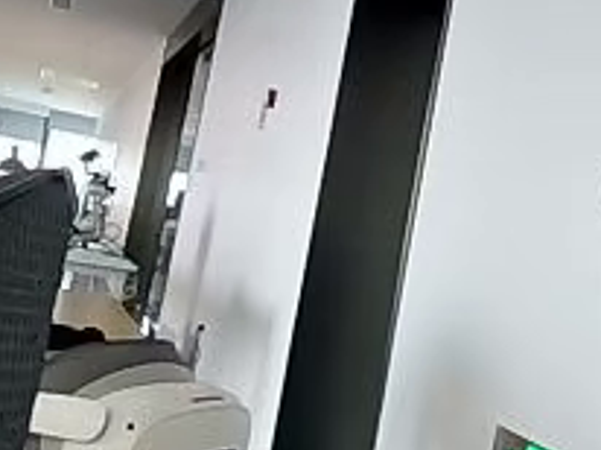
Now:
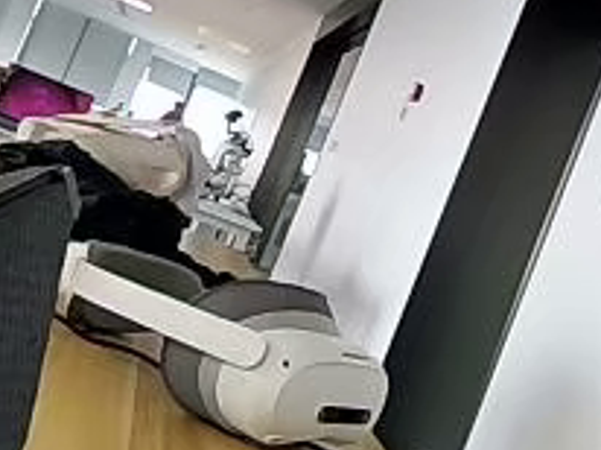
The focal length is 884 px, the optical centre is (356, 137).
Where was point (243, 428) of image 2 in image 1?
out of view
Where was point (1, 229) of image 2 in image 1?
on the gripper
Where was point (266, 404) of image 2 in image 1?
out of view
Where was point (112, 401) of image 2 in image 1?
out of view
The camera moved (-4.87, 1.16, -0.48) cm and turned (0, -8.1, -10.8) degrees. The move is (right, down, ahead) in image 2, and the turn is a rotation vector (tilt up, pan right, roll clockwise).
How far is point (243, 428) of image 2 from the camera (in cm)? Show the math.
In image 1: out of view, so can't triangulate
Depth by eye ≈ 58.2 cm
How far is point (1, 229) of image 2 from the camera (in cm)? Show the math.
In image 1: it moves with the camera, so can't triangulate
Depth by eye ≈ 8.6 cm
